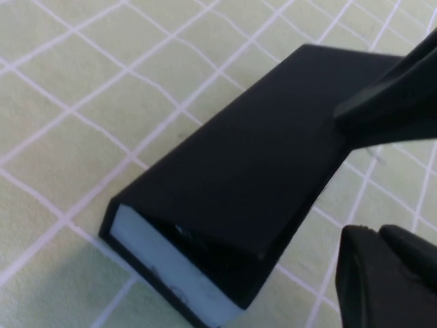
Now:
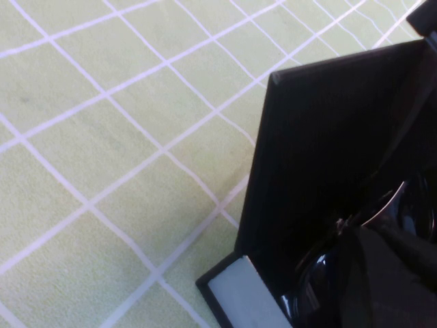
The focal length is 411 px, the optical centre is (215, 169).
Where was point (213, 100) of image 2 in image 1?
[124, 59]
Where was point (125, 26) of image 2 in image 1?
[29, 2]
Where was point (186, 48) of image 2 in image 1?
[95, 14]
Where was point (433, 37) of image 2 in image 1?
moved
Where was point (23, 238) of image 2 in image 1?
out of view
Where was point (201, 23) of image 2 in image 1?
out of view
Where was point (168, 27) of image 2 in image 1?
out of view
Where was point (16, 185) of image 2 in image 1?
out of view
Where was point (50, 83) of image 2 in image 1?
out of view
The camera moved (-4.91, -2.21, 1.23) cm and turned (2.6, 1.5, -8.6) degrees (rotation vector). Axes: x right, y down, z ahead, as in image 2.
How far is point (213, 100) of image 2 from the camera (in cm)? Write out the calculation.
Match in image 1: (124, 59)
Lens distortion: small
Corrected for the turn = (124, 59) rotated by (-2.6, -1.5, 8.6) degrees = (130, 65)
Parallax in x = 130 − 213 = -83 px
Pixels from centre = 130 − 215 = -85 px
Depth = (focal length × move right − pixels from centre × move ahead) ÷ parallax = (411 × (-4.91) − (-85) × 1.23) ÷ (-83) = (-2018.01 − (-104.55)) ÷ (-83) = -1913.46 ÷ (-83) = 23.1 cm
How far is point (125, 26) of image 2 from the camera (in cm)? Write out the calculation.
Match in image 1: (29, 2)
Lens distortion: small
Corrected for the turn = (29, 2) rotated by (-2.6, -1.5, 8.6) degrees = (45, -5)
Parallax in x = 45 − 125 = -80 px
Pixels from centre = 45 − 215 = -170 px
Depth = (focal length × move right − pixels from centre × move ahead) ÷ parallax = (411 × (-4.91) − (-170) × 1.23) ÷ (-80) = (-2018.01 − (-209.1)) ÷ (-80) = -1808.91 ÷ (-80) = 22.6 cm
